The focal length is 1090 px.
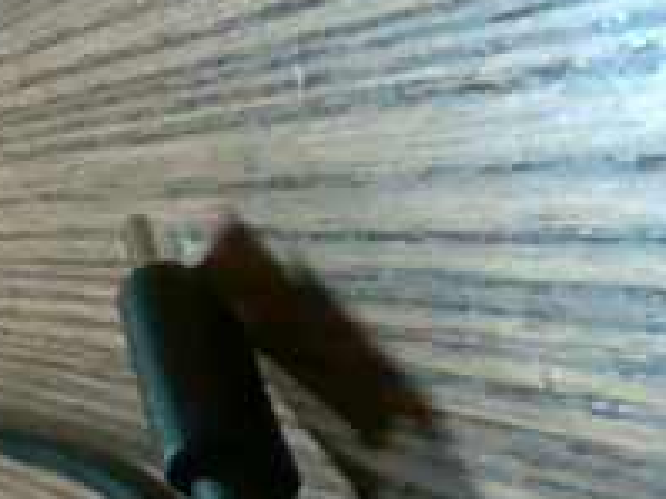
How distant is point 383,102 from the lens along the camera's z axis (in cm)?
6.6

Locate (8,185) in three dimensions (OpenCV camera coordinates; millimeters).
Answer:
(-33, -7, 110)

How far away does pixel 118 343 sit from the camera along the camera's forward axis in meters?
0.094

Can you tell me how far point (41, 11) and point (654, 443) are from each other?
6.9 cm

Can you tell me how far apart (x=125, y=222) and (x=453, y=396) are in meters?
0.036

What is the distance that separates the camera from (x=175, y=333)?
7.4 cm

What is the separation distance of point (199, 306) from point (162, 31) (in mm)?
22

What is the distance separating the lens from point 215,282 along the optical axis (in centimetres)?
8.2

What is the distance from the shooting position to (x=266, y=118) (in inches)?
2.95

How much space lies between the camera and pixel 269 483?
0.070m

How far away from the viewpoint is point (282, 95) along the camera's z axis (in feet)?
0.239

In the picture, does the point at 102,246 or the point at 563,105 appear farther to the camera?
the point at 102,246

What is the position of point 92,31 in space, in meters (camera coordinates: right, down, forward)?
(-0.020, -0.018, 0.092)

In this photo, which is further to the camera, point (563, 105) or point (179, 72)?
point (179, 72)

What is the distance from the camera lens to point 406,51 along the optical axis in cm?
6.4

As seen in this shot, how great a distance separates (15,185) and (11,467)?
34mm

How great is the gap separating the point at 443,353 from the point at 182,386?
0.060 feet

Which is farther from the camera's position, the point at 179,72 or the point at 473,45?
the point at 179,72

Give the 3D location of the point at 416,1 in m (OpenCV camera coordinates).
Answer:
(0.004, -0.013, 0.063)

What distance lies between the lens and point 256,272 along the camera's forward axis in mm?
78
